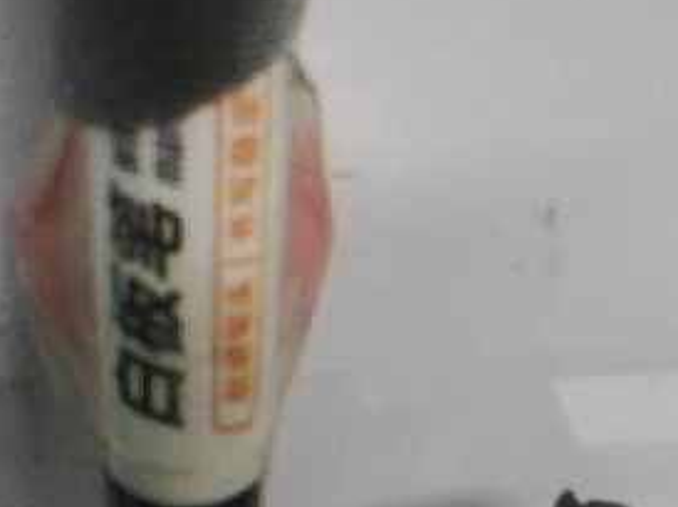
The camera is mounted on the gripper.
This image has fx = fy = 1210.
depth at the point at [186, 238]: 9.2 cm
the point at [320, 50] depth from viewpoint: 11.5 cm
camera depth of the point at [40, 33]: 11.0 cm
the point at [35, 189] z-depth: 10.8 cm
